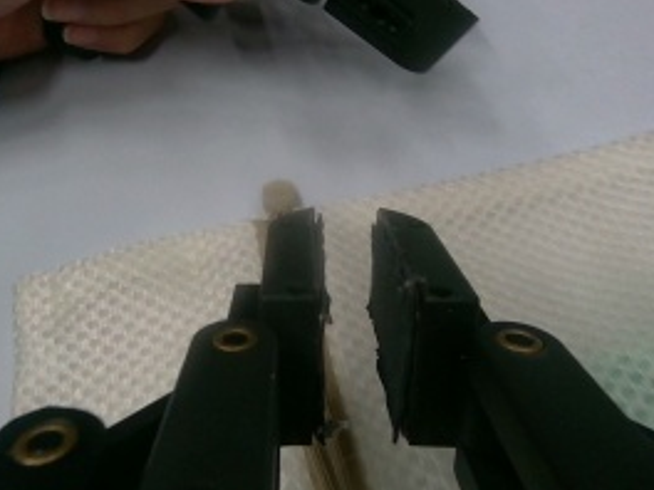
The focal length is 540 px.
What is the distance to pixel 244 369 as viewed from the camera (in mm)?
64

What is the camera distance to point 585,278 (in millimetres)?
151

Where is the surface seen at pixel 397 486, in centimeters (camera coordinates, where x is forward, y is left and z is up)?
(11.8, -1.5, -5.2)

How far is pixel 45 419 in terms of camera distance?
5.8 cm

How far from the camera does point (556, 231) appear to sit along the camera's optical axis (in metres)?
0.16

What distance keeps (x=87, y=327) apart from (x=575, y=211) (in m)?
0.14

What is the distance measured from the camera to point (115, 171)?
178mm

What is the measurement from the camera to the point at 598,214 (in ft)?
0.53

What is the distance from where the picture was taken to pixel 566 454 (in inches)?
2.11

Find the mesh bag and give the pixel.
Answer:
[571, 270]

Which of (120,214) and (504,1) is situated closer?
(120,214)

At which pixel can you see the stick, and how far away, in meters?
(278, 199), 0.172 meters

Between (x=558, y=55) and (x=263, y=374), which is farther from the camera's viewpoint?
(x=558, y=55)

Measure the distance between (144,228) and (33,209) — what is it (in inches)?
1.61

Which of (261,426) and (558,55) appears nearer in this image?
(261,426)

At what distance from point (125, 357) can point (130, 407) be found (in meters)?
0.01

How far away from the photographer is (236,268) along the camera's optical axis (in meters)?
0.15

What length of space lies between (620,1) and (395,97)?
105mm

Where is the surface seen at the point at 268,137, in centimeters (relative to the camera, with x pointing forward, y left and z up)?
(18.5, 2.0, 3.7)
